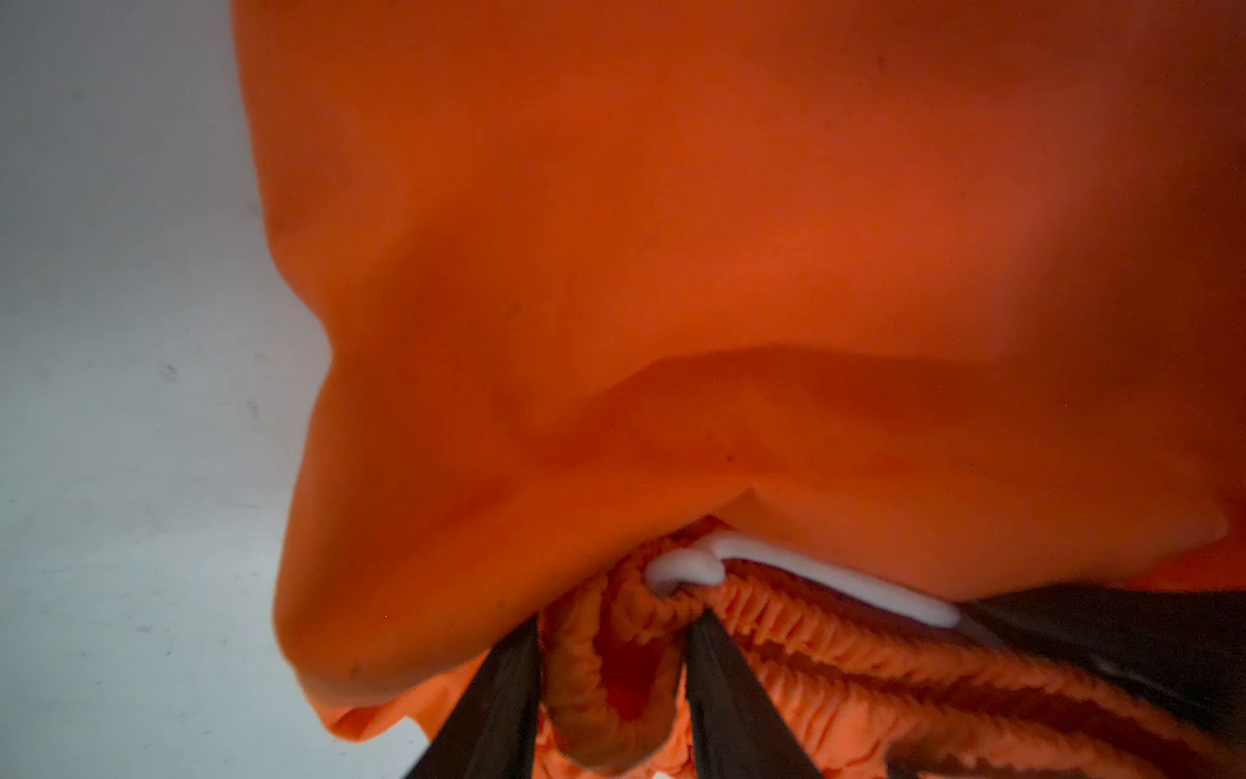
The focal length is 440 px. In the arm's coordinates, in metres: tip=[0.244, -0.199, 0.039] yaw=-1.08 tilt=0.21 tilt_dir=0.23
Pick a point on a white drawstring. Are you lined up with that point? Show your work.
White drawstring: at (694, 563)
Where the gripper would land: (617, 630)
Offset right in the picture ≈ 0.015 m
Offset up in the picture ≈ 0.018 m
Picture right, in the arm's axes = (cos(yaw), sin(yaw)) = (cos(-1.08), sin(-1.08)) = (0.471, -0.882)
Picture up, in the arm's axes = (-sin(yaw), cos(yaw)) = (0.882, 0.471)
Move = offset right × picture right + offset up × picture up = 0.015 × (0.471, -0.882) + 0.018 × (0.882, 0.471) = (0.023, -0.005) m
Goal = tip + move = (0.244, -0.199) + (0.023, -0.005) = (0.267, -0.204) m
Distance to move = √(0.023² + (-0.005)²) = 0.024 m
Lined up (within 0.02 m)? 0.024 ≥ 0.02, so no
